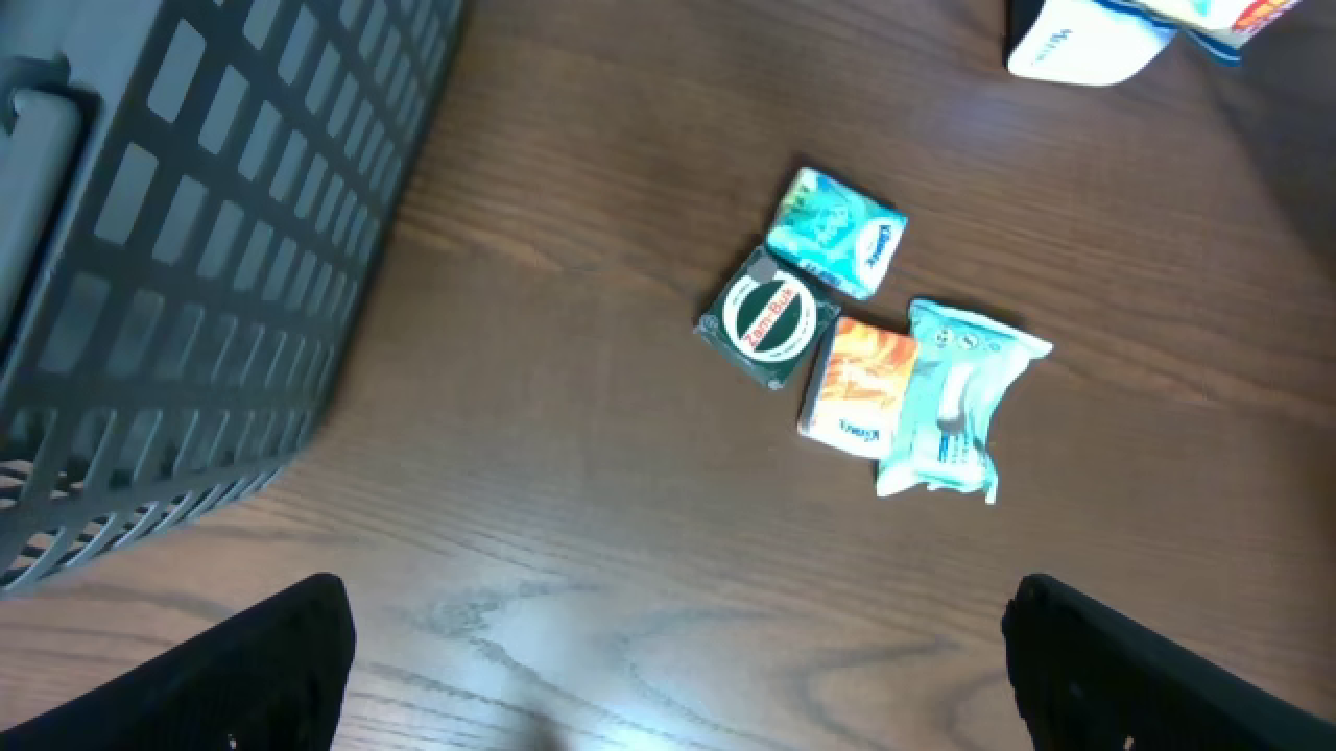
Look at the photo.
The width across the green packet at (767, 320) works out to 6 cm.
